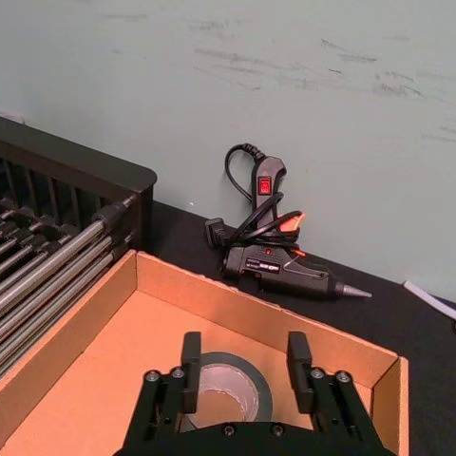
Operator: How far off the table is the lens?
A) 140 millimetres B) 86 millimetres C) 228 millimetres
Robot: C
